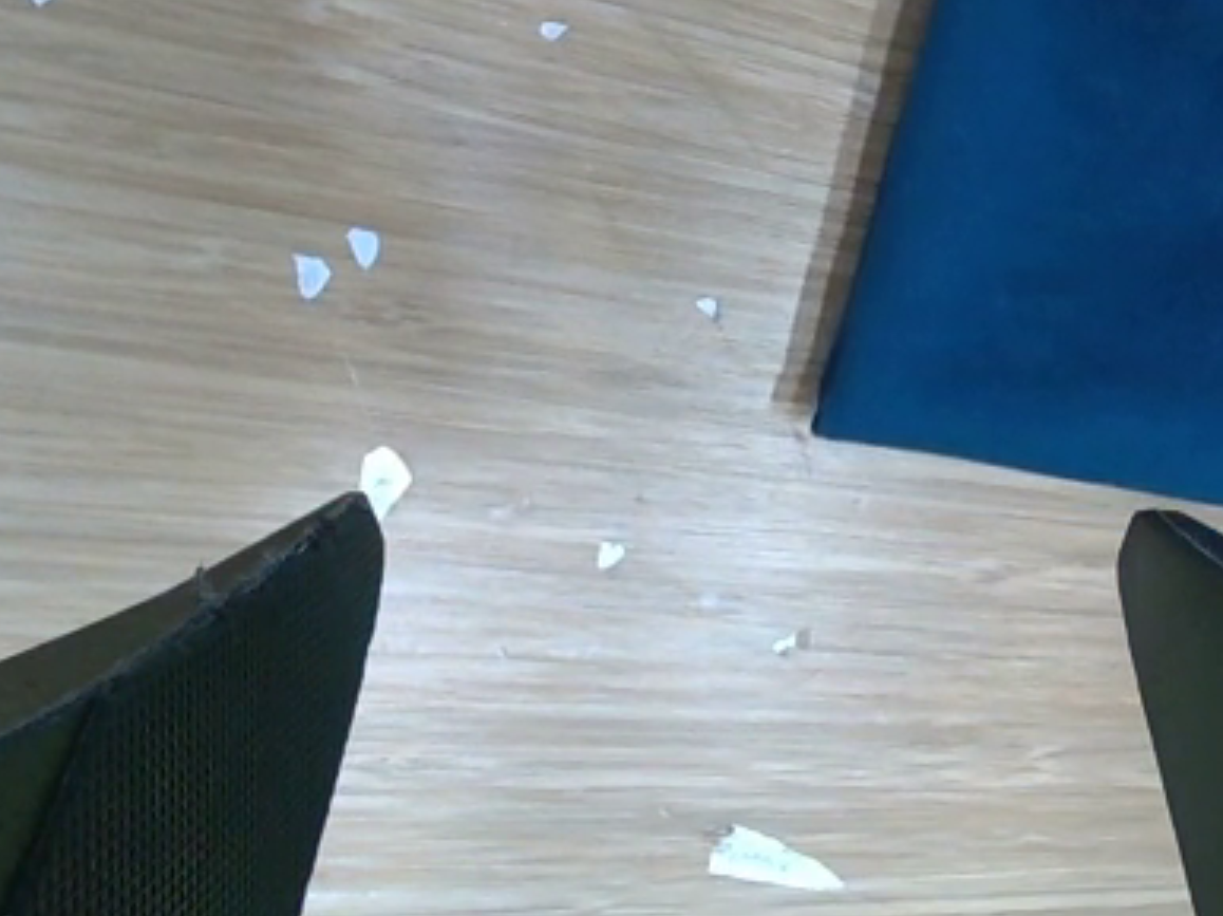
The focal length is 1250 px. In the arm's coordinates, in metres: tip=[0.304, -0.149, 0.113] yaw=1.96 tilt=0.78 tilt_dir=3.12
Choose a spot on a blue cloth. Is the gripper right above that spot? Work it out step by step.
Blue cloth: at (1189, 251)
Spot straight below the gripper: (574, 394)
Gap right in the picture ≈ 0.133 m
Gap up in the picture ≈ 0.024 m
Picture right, in the arm's axes = (cos(yaw), sin(yaw)) = (cos(1.96), sin(1.96)) = (-0.379, 0.925)
Picture up, in the arm's axes = (-sin(yaw), cos(yaw)) = (-0.925, -0.379)
Move = gap right · picture right + gap up · picture up = 0.133 · (-0.379, 0.925) + 0.024 · (-0.925, -0.379) = (-0.073, 0.114) m
Goal = tip + move = (0.304, -0.149) + (-0.073, 0.114) = (0.231, -0.035) m
Length of the move = √((-0.073)² + 0.114²) = 0.135 m
Lined up (within 0.02 m)? 0.135 ≥ 0.02, so no
